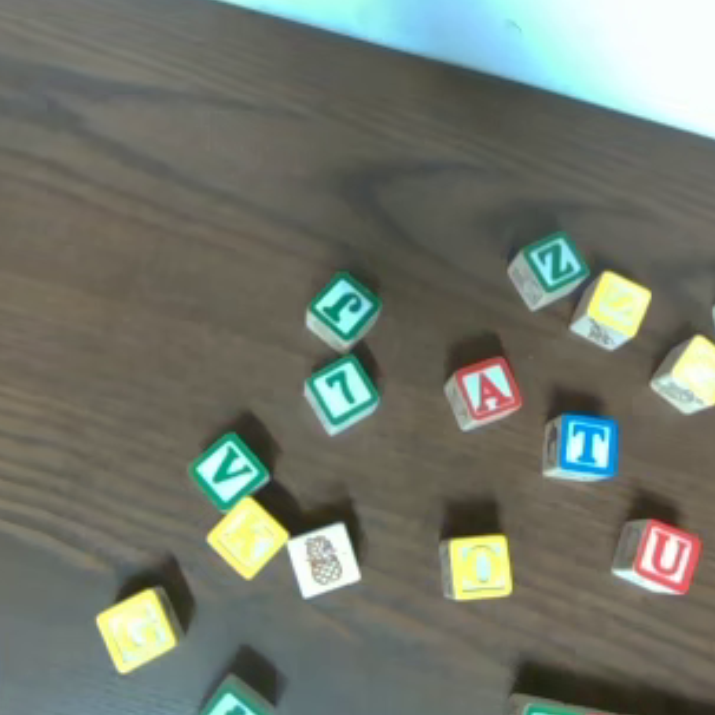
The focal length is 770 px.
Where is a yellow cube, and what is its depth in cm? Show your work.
Pixel: (246, 536)
Opposite edges: (225, 560), (270, 515)
Size in the image = sqrt((270 - 225)^2 + (560 - 515)^2) = 64 px
Actual size ≈ 3.1 cm
Distance = focal length * actual size / size in the image = 770 * 3.1 / 64 = 37.3 cm
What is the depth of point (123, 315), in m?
0.435
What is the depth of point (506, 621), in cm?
41.1
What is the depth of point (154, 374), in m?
0.428
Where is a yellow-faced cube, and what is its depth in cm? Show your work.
Pixel: (138, 624)
Opposite edges: (107, 645), (173, 613)
Size in the image = sqrt((173 - 107)^2 + (645 - 613)^2) = 73 px
Actual size ≈ 3.4 cm
Distance = focal length * actual size / size in the image = 770 * 3.4 / 73 = 35.9 cm
